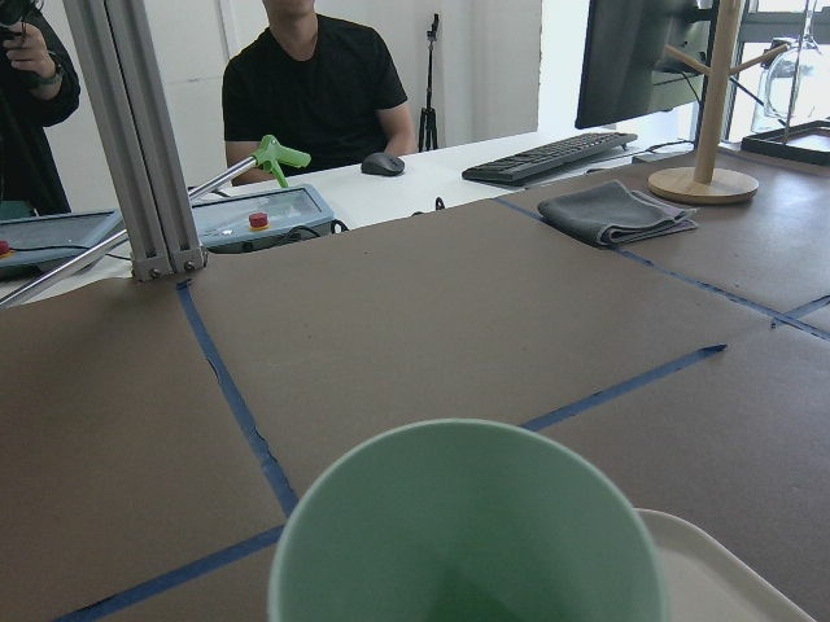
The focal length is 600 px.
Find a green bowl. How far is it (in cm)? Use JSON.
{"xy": [367, 547], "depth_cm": 17.2}
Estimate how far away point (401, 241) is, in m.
0.664
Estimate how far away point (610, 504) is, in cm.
15.1
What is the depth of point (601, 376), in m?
0.412
